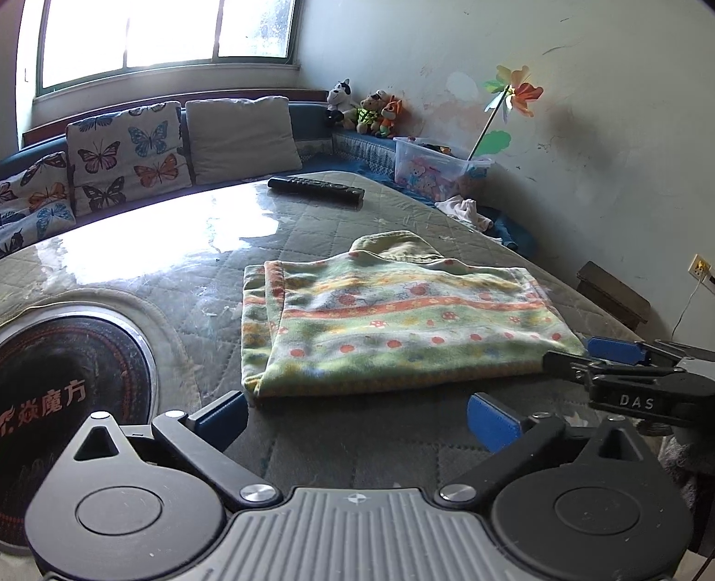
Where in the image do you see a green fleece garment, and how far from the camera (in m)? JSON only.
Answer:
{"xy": [393, 320], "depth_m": 0.283}

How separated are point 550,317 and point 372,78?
2138 mm

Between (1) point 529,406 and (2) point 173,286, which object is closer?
(1) point 529,406

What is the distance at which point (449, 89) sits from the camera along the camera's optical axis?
1565 mm

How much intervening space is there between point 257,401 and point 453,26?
199.4 centimetres

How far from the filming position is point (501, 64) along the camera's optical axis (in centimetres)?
129.4

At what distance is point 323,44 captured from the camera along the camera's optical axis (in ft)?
6.99

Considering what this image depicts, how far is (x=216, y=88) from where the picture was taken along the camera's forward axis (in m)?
2.11

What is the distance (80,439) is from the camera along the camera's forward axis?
0.07 meters

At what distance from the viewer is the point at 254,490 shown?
6.0 centimetres

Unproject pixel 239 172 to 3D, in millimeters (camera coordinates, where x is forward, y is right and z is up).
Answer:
(1637, -613, 621)

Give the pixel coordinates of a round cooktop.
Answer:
(56, 402)

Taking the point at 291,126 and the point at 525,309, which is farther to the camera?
the point at 291,126

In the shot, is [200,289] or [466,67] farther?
[466,67]

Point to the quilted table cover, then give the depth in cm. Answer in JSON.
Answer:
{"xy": [309, 228], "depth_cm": 44.8}

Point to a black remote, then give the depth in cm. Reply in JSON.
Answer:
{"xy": [316, 188], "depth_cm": 55.2}

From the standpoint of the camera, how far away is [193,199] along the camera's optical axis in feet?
1.64

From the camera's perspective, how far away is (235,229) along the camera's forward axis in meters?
0.42

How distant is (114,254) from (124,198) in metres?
1.28

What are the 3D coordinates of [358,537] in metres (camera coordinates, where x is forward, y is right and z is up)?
(0.046, 0.000, -0.041)

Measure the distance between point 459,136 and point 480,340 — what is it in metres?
1.67
